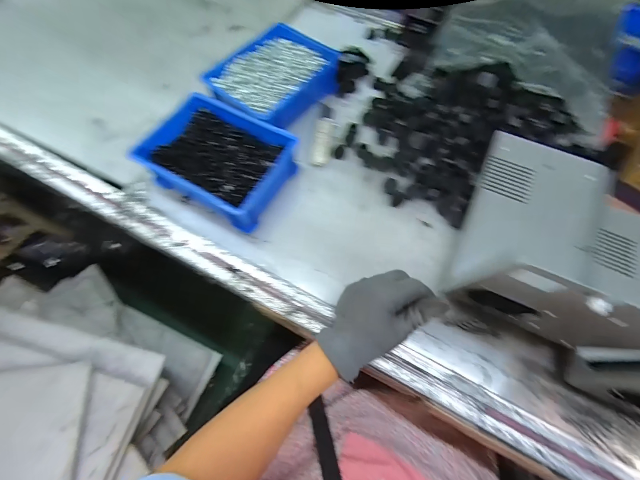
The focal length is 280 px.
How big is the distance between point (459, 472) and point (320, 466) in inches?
8.08

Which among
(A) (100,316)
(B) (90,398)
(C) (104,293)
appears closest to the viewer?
(B) (90,398)

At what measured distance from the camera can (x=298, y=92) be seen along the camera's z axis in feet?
1.475

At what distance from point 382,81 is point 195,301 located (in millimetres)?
979

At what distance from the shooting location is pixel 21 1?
1.983ft

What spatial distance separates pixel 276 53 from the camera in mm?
491

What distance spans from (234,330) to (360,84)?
93.8 cm

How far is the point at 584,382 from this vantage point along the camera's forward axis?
0.299 m

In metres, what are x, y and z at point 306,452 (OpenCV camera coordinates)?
(-0.017, 0.271, 0.360)

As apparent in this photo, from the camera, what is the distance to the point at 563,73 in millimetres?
409

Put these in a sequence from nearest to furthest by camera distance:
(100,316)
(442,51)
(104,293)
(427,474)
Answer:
(427,474), (442,51), (100,316), (104,293)

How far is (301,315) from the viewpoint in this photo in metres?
0.361

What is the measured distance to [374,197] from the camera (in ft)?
1.424

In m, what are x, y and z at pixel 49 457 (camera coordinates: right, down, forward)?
(-0.639, 0.513, 0.668)

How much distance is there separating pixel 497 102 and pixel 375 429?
21.41 inches

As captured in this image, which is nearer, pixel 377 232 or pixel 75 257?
pixel 377 232

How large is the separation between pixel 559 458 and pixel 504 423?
56 mm

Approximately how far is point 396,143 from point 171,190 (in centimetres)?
36.6

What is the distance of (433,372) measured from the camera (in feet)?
1.087

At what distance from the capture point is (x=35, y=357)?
0.735 m

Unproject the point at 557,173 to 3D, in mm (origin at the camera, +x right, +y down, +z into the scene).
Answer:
(332, -94, 397)

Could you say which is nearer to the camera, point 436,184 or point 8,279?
point 436,184

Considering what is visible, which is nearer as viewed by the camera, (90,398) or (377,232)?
(377,232)
